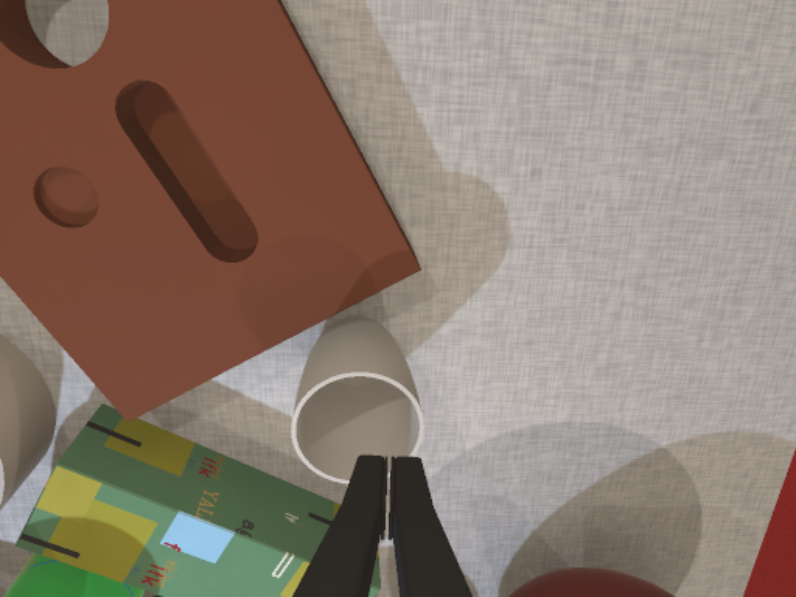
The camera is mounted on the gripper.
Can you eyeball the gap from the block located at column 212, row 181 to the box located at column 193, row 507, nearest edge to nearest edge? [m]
0.020
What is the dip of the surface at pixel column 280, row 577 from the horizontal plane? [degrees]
0
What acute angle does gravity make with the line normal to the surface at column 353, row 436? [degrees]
87
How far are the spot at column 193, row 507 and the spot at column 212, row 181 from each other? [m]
0.159
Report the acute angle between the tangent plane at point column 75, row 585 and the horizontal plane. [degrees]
90
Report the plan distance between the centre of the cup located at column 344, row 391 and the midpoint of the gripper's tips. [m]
0.031
